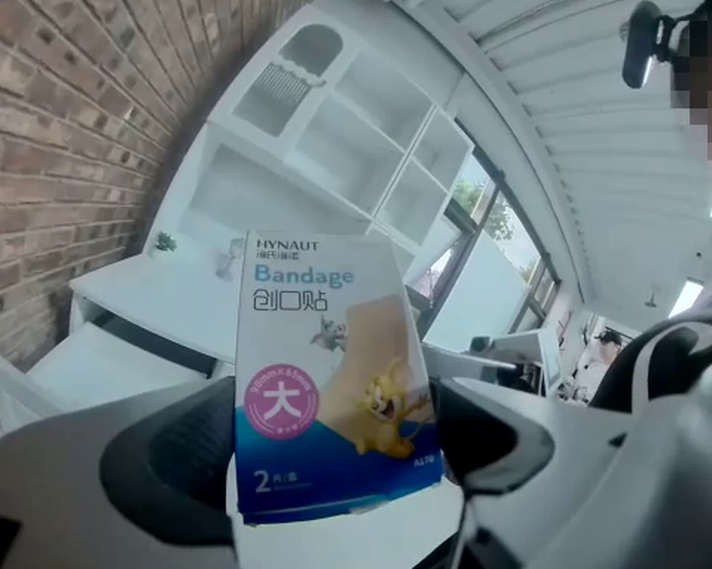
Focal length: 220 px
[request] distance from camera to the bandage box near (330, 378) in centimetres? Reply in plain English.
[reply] Depth: 9.9 cm.
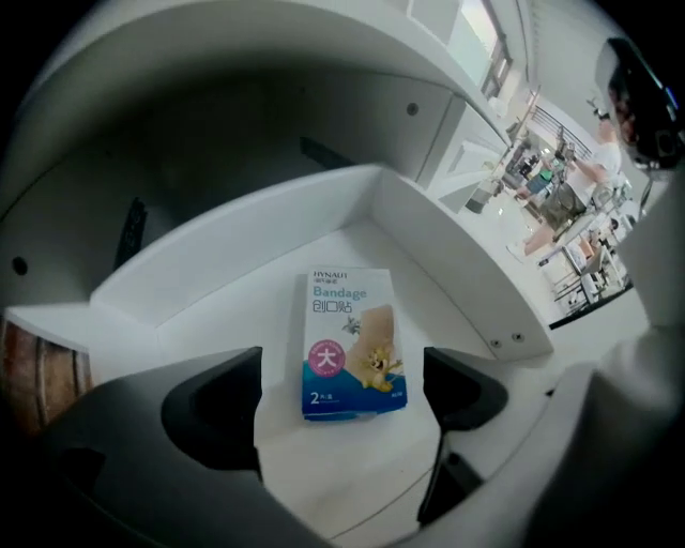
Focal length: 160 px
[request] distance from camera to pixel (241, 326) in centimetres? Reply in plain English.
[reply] Depth: 16.0 cm.
